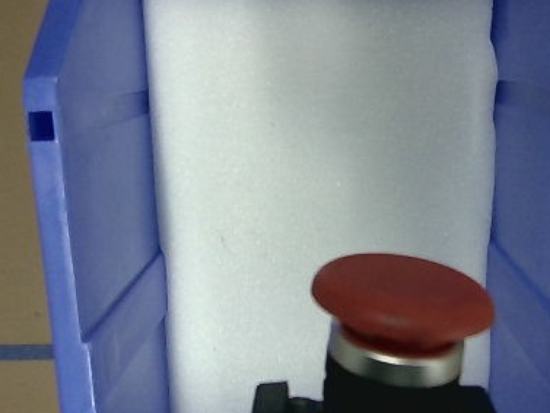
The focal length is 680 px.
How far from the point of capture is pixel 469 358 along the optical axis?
1.172 feet

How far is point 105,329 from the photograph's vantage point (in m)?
0.272

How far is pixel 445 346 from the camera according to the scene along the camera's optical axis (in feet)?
0.442

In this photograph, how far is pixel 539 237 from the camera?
27.2cm

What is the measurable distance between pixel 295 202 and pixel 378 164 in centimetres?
4.6

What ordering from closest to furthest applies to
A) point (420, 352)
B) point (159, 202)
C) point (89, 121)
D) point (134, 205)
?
point (420, 352)
point (89, 121)
point (134, 205)
point (159, 202)

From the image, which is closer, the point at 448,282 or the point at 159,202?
the point at 448,282

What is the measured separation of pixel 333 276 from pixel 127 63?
0.645 feet

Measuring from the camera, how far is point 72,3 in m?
0.255

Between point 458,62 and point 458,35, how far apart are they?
0.013 metres

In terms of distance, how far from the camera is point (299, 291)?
35.5 centimetres

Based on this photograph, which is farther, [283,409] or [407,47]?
[407,47]

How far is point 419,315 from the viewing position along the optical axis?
13.2 cm

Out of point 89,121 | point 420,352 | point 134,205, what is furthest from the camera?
point 134,205

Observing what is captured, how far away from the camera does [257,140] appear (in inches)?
13.34

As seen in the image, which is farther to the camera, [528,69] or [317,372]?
[317,372]

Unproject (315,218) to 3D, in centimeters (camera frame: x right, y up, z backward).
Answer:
(2.1, -0.6, -34.5)

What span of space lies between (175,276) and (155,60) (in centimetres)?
11.0

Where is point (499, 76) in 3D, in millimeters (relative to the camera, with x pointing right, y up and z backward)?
(108, 63, -317)

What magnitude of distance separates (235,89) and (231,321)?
0.121m

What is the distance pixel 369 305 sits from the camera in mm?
136

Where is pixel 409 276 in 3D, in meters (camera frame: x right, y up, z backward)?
(0.029, -0.015, -0.147)

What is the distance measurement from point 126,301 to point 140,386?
0.049 meters
